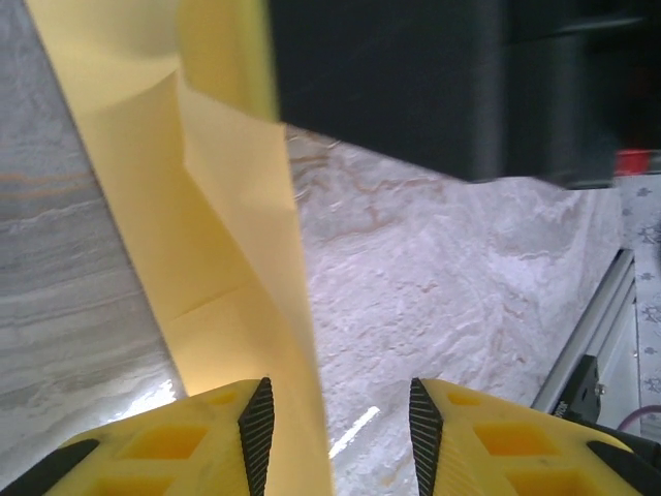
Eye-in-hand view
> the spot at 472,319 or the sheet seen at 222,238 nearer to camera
the sheet seen at 222,238
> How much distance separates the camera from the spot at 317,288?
roughly 14.8 cm
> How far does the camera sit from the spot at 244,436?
roughly 6.9 cm
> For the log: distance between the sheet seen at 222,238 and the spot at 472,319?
roughly 16.2 cm
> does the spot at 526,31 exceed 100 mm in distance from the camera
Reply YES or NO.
NO
